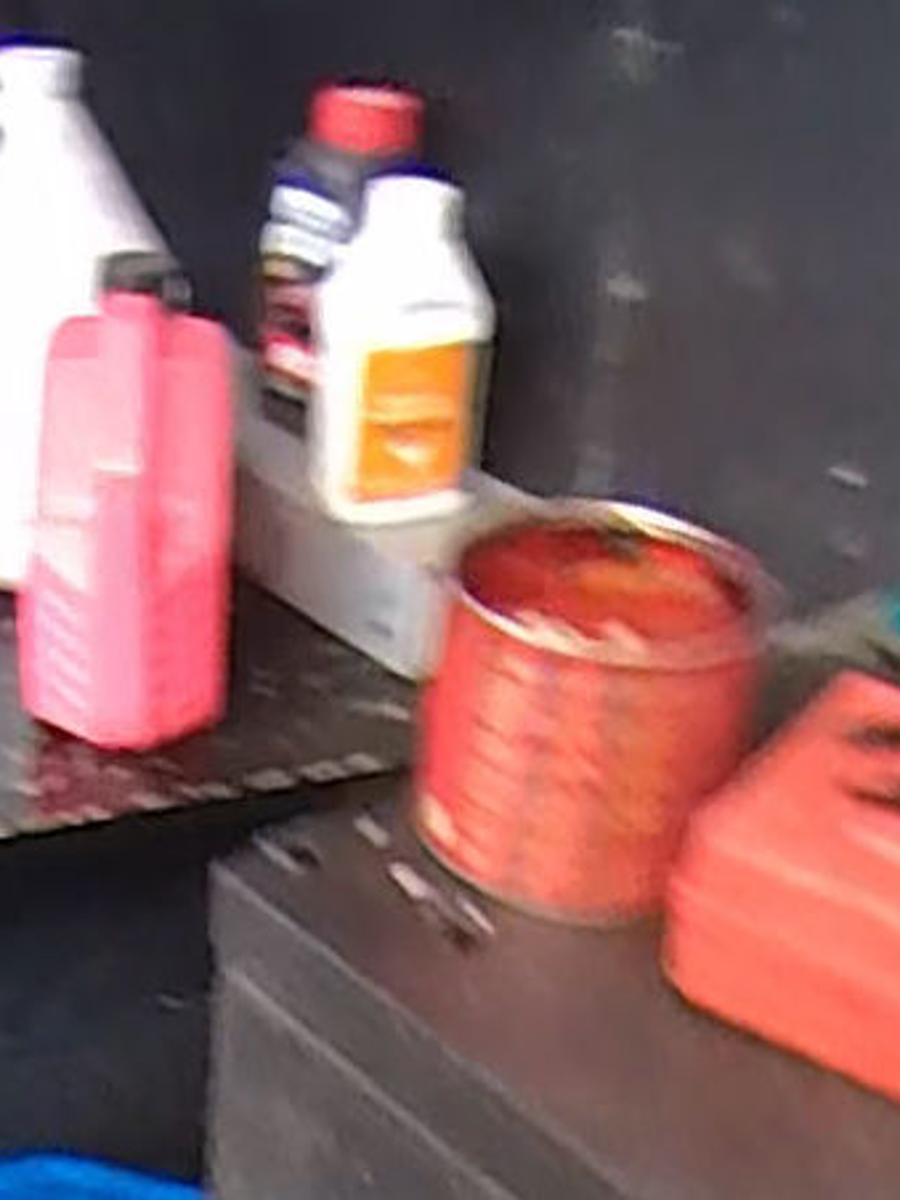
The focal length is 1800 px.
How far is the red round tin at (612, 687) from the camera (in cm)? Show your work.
Edge pixels: (590, 499), (590, 923)
Real span ~ 13.3 cm
Apparent span = 923 - 499 = 424 px
Distance = focal length * real span / apparent span = 1800 * 13.3 / 424 = 56.5 cm
